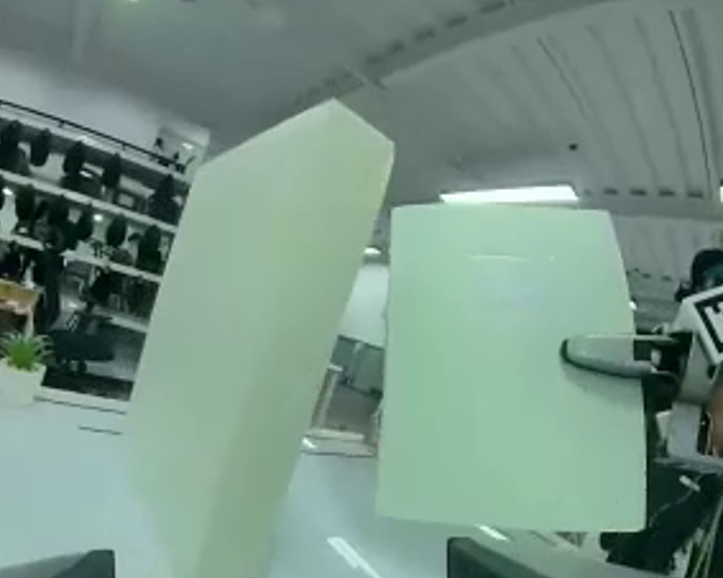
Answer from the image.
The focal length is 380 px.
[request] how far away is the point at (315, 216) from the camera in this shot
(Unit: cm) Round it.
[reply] Estimated at 24 cm.
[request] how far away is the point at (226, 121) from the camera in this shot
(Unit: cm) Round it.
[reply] Estimated at 362 cm.
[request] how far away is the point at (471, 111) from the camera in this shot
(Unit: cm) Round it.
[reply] Estimated at 296 cm.
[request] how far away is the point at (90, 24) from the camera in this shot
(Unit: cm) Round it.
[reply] Estimated at 228 cm.
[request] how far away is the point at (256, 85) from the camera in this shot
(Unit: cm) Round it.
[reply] Estimated at 329 cm.
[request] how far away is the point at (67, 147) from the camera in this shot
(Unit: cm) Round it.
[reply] Estimated at 230 cm.
